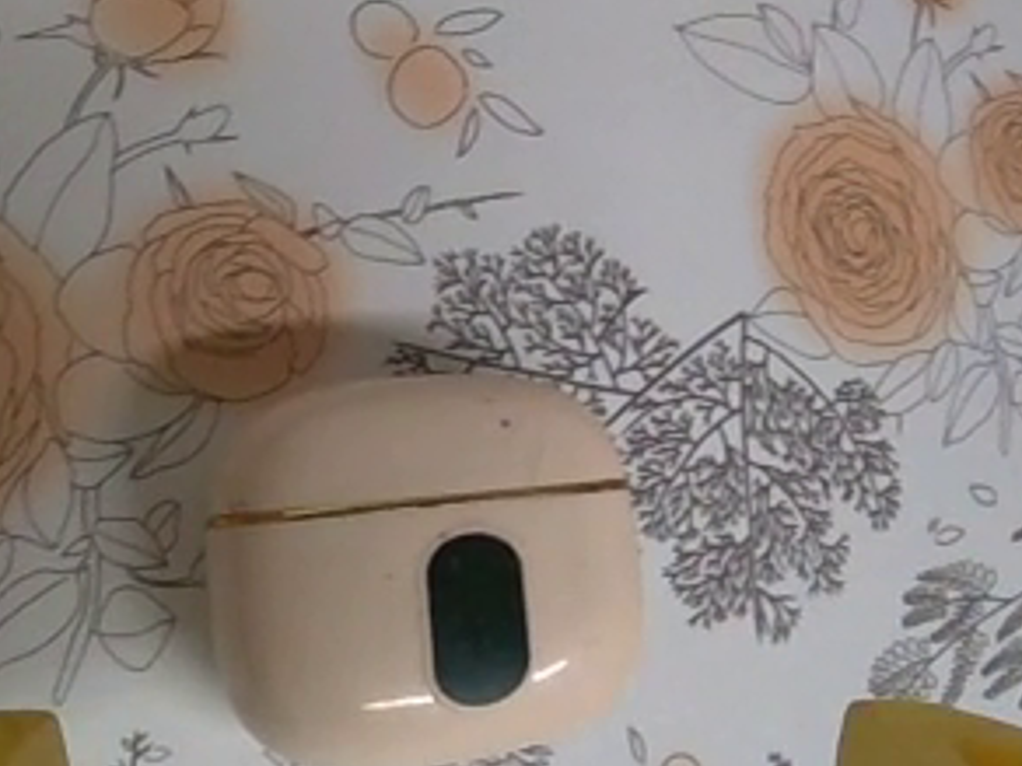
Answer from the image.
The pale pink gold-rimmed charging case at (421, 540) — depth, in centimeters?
15.3
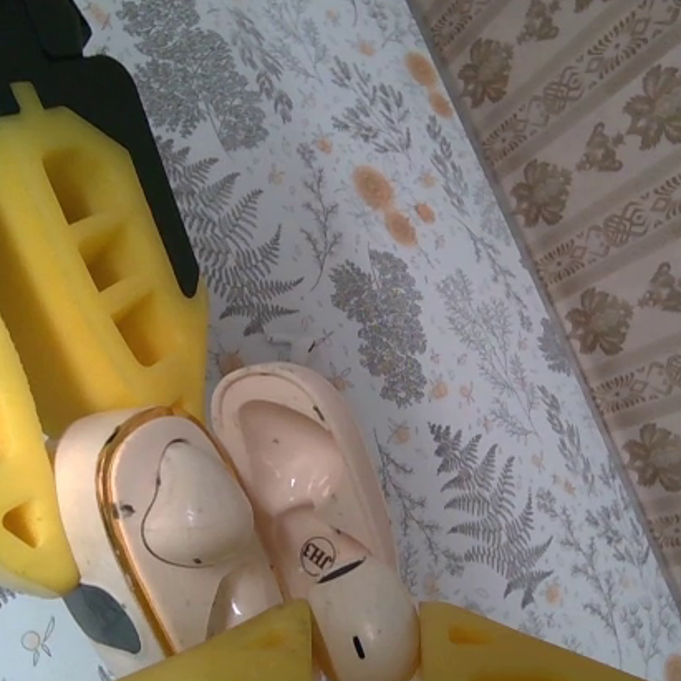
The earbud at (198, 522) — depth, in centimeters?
8.8
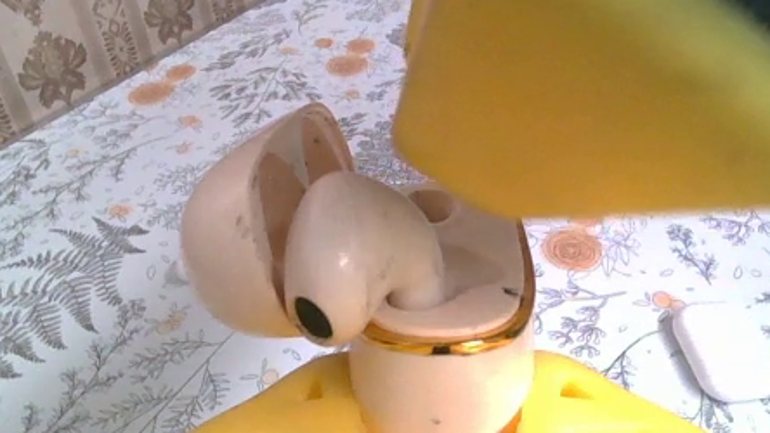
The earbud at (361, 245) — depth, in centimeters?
6.5
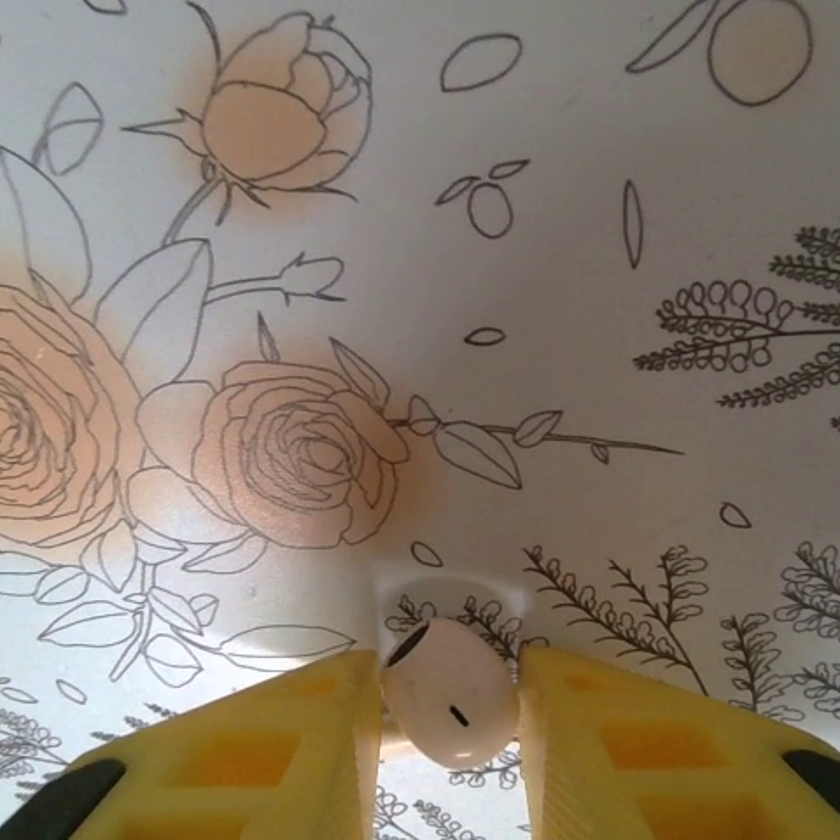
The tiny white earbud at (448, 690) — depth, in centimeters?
8.2
